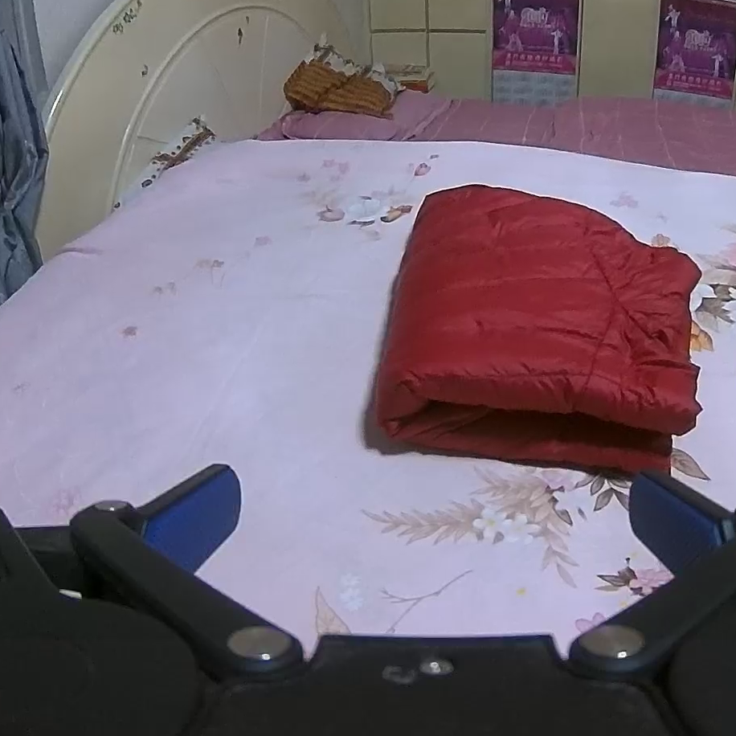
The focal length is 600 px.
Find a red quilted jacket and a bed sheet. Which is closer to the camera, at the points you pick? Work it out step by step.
Red quilted jacket: at (538, 337), depth ≈ 39.4 cm
Bed sheet: at (212, 323), depth ≈ 52.6 cm
Compare the depths: 39.4 < 52.6
Closer: red quilted jacket
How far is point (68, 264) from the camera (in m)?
0.620
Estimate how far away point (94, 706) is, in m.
0.045
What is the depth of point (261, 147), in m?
0.921
